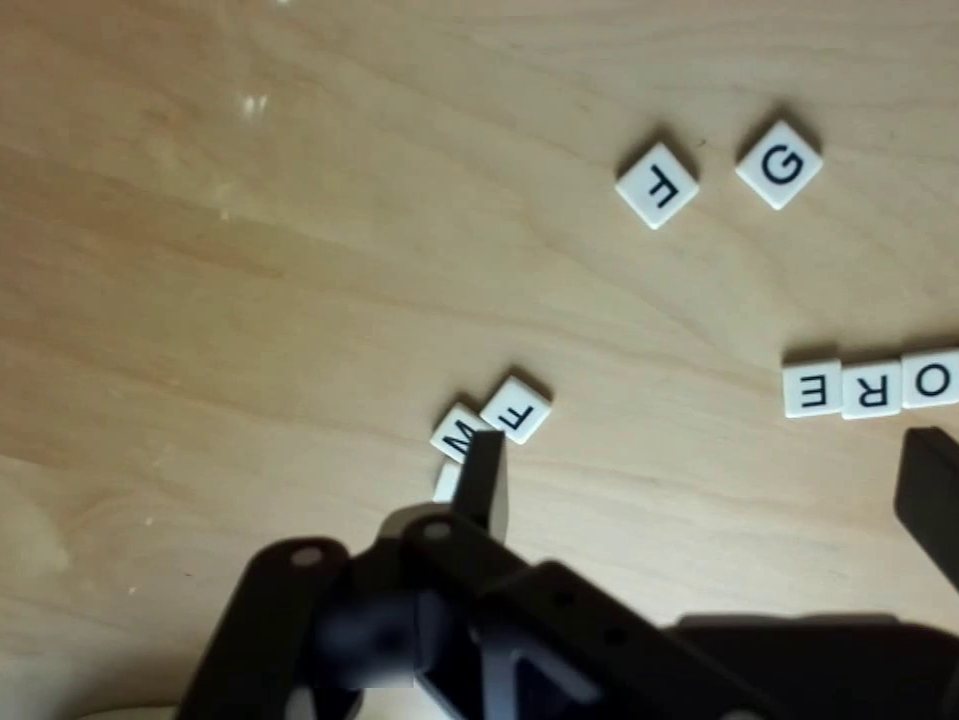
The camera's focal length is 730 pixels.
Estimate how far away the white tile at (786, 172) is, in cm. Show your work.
Physical span: about 1.9 cm
Opposite edges: (757, 143), (803, 188)
Span in the image = sqrt((803 - 757)^2 + (188 - 143)^2) = 64 px
Distance from the camera = focal length * physical span / span in the image = 730 * 1.9 / 64 = 21.7 cm
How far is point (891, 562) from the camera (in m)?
0.269
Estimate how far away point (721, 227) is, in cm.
22.6
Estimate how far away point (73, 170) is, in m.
0.234
